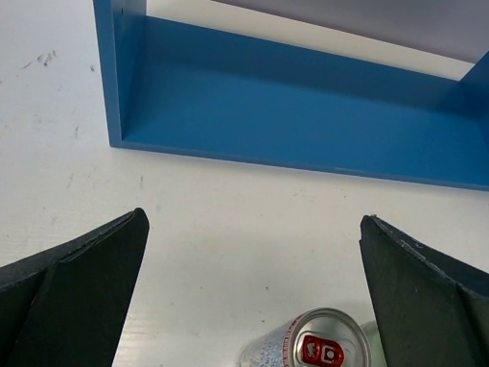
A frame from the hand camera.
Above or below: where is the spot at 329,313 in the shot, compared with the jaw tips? Below
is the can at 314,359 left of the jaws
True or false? False
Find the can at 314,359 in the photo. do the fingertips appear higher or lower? Higher
